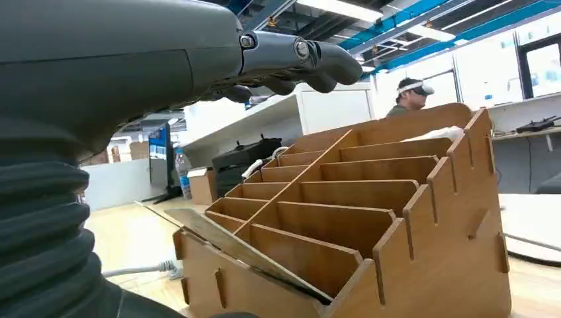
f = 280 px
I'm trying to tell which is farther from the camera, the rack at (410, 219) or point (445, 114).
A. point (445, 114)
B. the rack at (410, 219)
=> A. point (445, 114)
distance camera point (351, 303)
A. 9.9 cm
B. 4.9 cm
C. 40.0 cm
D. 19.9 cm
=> A. 9.9 cm
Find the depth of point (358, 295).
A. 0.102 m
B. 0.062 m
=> A. 0.102 m
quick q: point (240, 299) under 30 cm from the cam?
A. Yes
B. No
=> A. Yes
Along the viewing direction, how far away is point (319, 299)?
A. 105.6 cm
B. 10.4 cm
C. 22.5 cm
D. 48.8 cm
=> B. 10.4 cm
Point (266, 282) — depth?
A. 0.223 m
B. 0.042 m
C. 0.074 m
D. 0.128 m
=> D. 0.128 m
